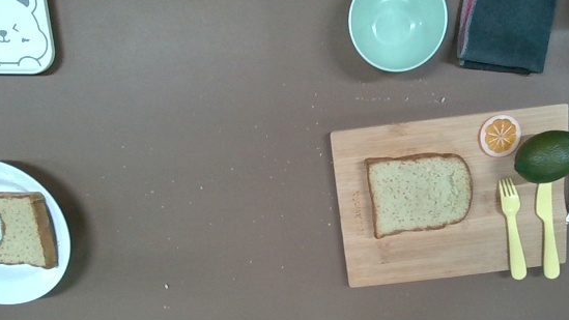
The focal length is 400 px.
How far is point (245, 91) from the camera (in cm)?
56.0
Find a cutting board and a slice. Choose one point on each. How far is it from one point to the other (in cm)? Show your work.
Cutting board: at (471, 246), depth ≈ 59.3 cm
Slice: at (418, 191), depth ≈ 56.8 cm
Difference in the image plane ≈ 11.8 cm
Depth difference = 59.3 - 56.8 = 2.5 cm
Distance = √(difference in the image plane² + depth difference²) = √(11.8² + 2.5²) = 12.1 cm
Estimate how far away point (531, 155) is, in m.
0.512
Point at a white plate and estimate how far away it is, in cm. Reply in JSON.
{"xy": [20, 283], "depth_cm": 60.9}
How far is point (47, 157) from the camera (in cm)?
58.7
